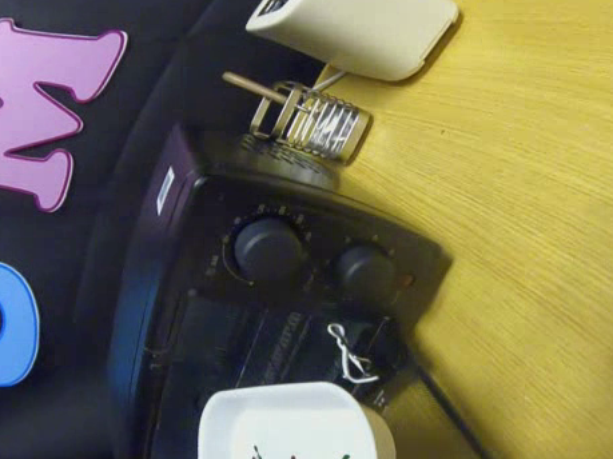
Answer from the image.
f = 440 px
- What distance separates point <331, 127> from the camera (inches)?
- 19.0 in.
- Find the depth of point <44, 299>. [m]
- 0.734 m.
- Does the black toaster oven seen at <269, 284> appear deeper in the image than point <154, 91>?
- No.
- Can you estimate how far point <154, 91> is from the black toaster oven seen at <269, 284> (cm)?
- 62.4 cm.
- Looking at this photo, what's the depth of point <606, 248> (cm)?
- 20.9 cm.
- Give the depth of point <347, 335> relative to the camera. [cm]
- 28.5 cm.
